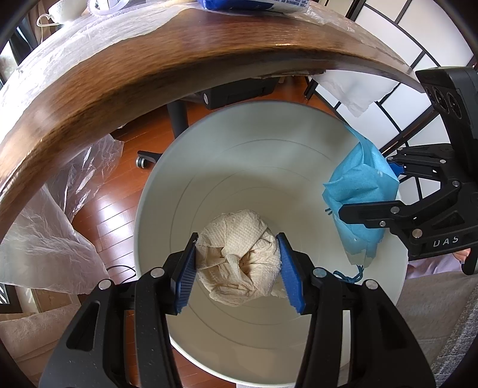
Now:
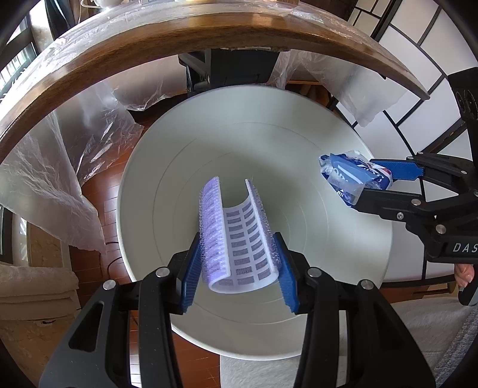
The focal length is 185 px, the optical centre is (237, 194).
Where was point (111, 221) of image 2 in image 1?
[109, 244]
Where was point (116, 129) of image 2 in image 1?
[97, 153]
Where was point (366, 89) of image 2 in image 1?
[358, 79]
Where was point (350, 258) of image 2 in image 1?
[369, 264]
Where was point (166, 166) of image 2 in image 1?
[174, 215]
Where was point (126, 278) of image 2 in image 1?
hidden
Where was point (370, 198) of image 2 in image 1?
moved
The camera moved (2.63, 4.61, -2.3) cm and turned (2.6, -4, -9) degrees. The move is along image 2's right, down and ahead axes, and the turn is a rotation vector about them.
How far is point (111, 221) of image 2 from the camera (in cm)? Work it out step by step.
Match in image 1: (109, 244)
Lens distortion: too large to triangulate
Depth ≈ 79.7 cm
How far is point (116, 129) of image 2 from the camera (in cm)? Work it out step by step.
Match in image 1: (97, 153)
Lens distortion: too large to triangulate
Depth ≈ 47.2 cm
